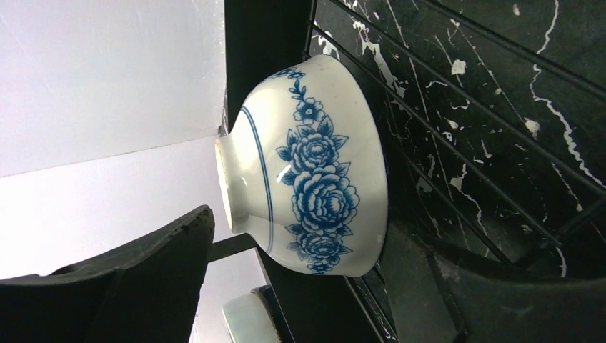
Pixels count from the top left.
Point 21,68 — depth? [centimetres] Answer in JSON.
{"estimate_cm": 35.6}

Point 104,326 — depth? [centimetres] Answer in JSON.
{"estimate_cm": 6.5}

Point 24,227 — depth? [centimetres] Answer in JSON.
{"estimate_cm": 49.5}

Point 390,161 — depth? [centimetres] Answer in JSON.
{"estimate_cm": 17.5}

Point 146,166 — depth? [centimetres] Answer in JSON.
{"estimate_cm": 58.9}

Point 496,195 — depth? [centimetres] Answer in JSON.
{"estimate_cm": 12.2}

